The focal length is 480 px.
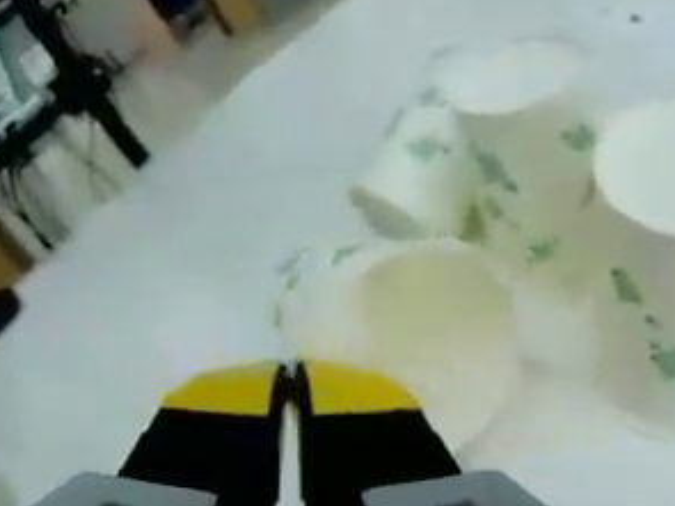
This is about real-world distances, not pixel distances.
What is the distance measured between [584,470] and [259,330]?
174mm

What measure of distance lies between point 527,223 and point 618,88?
148mm

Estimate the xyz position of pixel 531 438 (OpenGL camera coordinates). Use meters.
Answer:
(0.065, -0.065, -0.146)

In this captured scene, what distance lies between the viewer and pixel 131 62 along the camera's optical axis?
4812mm

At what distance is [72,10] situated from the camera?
4.269 metres

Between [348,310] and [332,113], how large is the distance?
0.317 m

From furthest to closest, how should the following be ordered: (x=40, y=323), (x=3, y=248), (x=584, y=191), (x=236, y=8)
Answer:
(x=236, y=8) → (x=3, y=248) → (x=40, y=323) → (x=584, y=191)

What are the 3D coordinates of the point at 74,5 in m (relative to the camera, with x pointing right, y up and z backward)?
(-2.899, 2.622, -4.261)

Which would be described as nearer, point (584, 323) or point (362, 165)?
point (584, 323)

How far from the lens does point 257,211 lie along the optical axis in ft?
1.142

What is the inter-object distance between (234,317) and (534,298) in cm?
16.2

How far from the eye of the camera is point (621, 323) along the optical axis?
0.113 meters

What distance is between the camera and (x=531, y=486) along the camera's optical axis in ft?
0.440

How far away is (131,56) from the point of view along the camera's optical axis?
477.1 centimetres

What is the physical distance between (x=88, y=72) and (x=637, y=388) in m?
0.711

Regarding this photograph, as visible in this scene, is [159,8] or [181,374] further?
[159,8]

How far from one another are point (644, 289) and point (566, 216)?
60 millimetres

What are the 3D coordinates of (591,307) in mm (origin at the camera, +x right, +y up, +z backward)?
(96, -25, -167)

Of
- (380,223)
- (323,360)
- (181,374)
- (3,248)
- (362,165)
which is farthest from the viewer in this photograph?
(3,248)

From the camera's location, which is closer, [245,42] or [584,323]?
[584,323]

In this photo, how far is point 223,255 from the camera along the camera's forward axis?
1.075ft

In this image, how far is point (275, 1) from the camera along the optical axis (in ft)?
14.781

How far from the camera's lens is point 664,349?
0.331 ft
